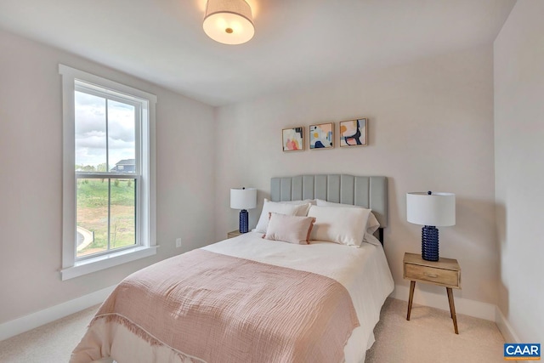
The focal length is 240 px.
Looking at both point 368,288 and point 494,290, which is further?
point 494,290

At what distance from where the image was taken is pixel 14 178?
2051mm

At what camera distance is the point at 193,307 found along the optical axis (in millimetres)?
1328

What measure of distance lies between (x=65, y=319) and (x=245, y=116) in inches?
123

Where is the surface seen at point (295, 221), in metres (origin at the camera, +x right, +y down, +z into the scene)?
(0.24, 0.41, 2.50)

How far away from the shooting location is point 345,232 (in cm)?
237

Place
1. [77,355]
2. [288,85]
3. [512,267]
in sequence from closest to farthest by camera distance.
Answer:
[77,355], [512,267], [288,85]

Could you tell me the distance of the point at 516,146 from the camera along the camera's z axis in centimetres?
175

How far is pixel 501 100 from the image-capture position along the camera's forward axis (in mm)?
2059

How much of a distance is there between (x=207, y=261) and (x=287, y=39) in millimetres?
1986

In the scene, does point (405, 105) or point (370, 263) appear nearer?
point (370, 263)

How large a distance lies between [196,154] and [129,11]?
2.17m

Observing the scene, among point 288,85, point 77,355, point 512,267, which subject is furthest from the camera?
point 288,85

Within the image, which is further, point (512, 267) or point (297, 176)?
point (297, 176)

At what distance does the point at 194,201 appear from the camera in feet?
12.3

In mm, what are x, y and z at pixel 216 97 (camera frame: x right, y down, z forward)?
(-826, -1248, 3611)

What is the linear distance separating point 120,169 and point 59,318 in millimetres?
1561

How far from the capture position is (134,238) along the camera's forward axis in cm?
308

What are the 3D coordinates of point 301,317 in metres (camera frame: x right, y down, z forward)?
(0.14, 0.65, 1.17)

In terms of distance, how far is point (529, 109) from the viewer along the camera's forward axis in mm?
1554

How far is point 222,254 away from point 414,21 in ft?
7.99

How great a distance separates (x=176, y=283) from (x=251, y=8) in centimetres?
191

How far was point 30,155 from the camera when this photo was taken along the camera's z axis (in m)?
2.14
